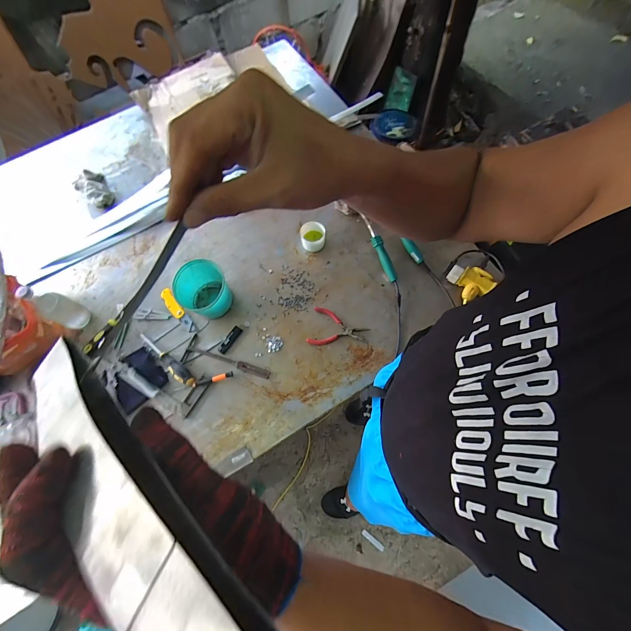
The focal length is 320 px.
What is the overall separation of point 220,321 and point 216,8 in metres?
1.611

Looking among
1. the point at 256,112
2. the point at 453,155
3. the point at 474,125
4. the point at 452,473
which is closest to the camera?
the point at 256,112

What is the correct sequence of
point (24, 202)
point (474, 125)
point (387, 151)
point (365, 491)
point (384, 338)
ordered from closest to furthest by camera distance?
point (387, 151) → point (365, 491) → point (384, 338) → point (24, 202) → point (474, 125)

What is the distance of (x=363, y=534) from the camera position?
1289mm

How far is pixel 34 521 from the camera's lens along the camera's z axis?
14.4 cm

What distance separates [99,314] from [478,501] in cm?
93.0

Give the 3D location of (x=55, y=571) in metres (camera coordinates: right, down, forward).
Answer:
(-0.117, 0.115, 0.142)

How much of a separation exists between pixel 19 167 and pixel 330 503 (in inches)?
64.92

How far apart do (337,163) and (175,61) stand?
195.1 cm

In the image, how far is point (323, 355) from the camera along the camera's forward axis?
2.601 feet

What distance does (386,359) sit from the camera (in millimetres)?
785

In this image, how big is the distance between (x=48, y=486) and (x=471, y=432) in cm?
31.4

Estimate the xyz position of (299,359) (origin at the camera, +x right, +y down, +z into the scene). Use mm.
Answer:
(-39, 111, 789)

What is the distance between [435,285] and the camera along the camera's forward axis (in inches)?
33.33

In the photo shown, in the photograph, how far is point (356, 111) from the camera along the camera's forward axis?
3.418ft

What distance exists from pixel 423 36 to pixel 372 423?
1942mm

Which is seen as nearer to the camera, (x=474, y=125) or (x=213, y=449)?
(x=213, y=449)

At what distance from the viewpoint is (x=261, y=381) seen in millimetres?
772

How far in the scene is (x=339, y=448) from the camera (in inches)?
55.87

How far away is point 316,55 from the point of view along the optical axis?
6.679 feet

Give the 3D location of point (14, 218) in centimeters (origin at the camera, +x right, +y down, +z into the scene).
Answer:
(-92.6, -30.0, 97.4)

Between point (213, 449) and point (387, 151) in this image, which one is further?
point (213, 449)
